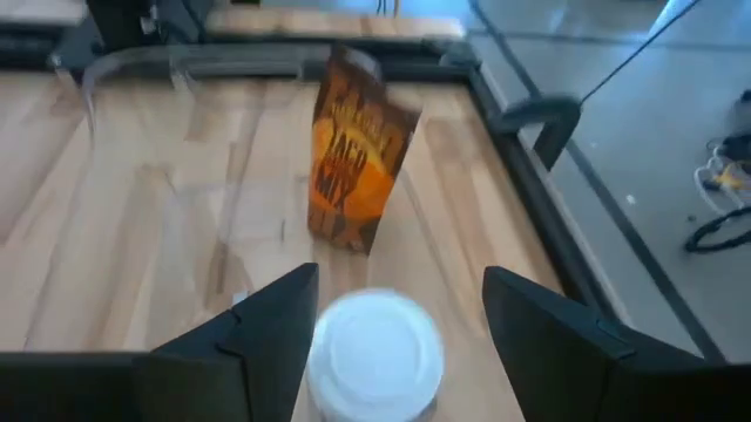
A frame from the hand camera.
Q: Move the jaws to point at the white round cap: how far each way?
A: Left by 0.01 m / down by 0.03 m
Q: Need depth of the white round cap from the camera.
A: About 0.13 m
